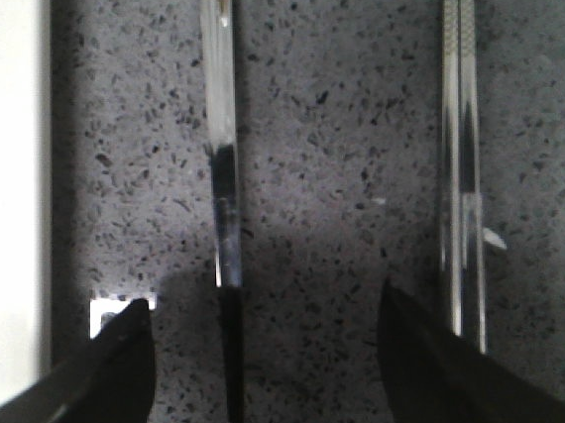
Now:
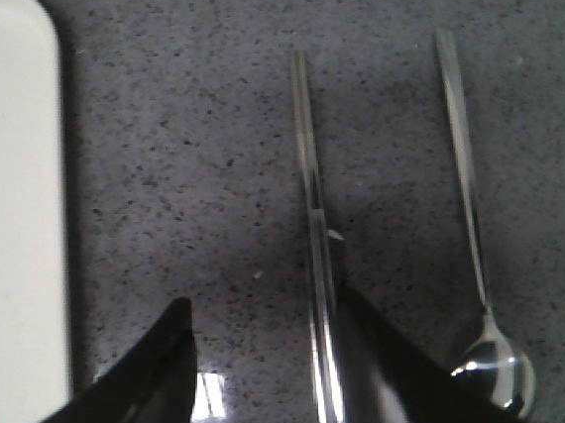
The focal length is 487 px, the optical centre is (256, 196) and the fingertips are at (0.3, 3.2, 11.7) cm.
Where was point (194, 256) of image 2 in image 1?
[253, 246]
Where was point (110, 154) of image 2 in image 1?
[127, 65]
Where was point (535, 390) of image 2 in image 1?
out of view
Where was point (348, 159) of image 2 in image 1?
[531, 110]
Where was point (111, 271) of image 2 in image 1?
[120, 257]
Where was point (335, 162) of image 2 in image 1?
[507, 114]
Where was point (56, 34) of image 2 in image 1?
out of view
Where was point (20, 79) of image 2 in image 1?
out of view
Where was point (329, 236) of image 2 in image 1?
[484, 241]
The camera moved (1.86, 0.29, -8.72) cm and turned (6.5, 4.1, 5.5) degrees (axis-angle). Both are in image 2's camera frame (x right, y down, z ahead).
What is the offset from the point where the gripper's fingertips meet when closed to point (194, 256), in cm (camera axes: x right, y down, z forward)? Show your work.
Match in image 1: (253, 246)
Lens distortion: small
With the camera's turn undone = (253, 246) rotated by (-6.5, -4.1, -5.5) degrees = (225, 305)
Parallax in y = 305 - 256 = 49 px
Pixels from centre = 305 - 196 = 109 px
Depth = (focal length * move down - pixels from centre * move ahead) / parallax = (487 * 0.29 - 109 * (-8.72)) / 49 = (141.23 - (-950.48)) / 49 = 1091.71 / 49 = 22.3 cm
Right of the camera = (x - centre x) * depth / focal length = (194 - 256) * 22.3 / 487 = -2.8 cm
Down from the camera = (y - centre y) * depth / focal length = (256 - 196) * 22.3 / 487 = 2.7 cm
From the fingertips = (right, down, depth) - fingertips = (-2.8, 2.7, 22.3) - (0.3, 3.2, 11.7) = (-3.1, -0.5, 10.6) cm
Between the fingers? no
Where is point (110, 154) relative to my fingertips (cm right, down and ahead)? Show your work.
Match in image 1: (127, 65)
Lens distortion: small
With the camera's turn undone = (127, 65) rotated by (-6.5, -4.1, -5.5) degrees = (83, 135)
Parallax in x = 83 - 110 = -27 px
Pixels from centre = 83 - 256 = -173 px
Depth = (focal length * move right - pixels from centre * move ahead) / parallax = (487 * 1.86 - (-173) * (-8.72)) / (-27) = (905.82 - 1508.56) / (-27) = -602.74 / (-27) = 22.3 cm
Right of the camera = (x - centre x) * depth / focal length = (110 - 256) * 22.3 / 487 = -6.7 cm
Down from the camera = (y - centre y) * depth / focal length = (154 - 196) * 22.3 / 487 = -1.9 cm
From the fingertips = (right, down, depth) - fingertips = (-6.7, -1.9, 22.3) - (0.3, 3.2, 11.7) = (-7.0, -5.1, 10.6) cm
Between the fingers? no
